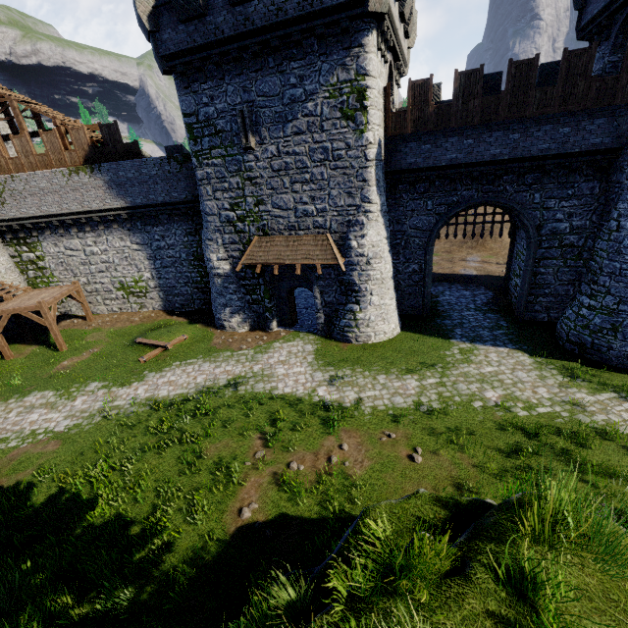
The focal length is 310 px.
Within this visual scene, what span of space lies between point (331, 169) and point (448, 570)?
14.7 meters

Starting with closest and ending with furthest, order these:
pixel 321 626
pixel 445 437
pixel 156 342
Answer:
pixel 321 626 < pixel 445 437 < pixel 156 342

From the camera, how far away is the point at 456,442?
10.5 metres

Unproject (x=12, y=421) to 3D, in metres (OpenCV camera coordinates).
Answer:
(-13.33, 4.75, 13.87)

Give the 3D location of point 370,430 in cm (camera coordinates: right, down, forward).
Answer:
(205, 422, 1138)

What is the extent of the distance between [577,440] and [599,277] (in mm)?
7545

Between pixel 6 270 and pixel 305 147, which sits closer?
pixel 305 147

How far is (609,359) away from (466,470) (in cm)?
931

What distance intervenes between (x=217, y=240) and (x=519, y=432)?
17.0 metres

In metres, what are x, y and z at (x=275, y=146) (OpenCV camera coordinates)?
(-1.87, -8.09, 15.18)

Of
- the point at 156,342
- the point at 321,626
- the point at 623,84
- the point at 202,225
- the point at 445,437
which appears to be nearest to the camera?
the point at 321,626

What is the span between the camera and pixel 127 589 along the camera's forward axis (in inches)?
297

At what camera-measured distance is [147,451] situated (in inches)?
452

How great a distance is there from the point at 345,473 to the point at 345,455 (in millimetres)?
679

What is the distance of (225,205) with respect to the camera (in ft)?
57.0

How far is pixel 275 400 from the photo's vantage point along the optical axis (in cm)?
1341

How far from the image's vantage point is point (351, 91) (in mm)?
13219

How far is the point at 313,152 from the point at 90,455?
15.5 m

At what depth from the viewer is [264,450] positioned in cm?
1050

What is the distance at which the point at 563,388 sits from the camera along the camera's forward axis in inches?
489

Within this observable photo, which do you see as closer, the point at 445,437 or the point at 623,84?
the point at 445,437

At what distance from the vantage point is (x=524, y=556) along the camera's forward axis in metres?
4.25

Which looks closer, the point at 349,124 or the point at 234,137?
the point at 349,124
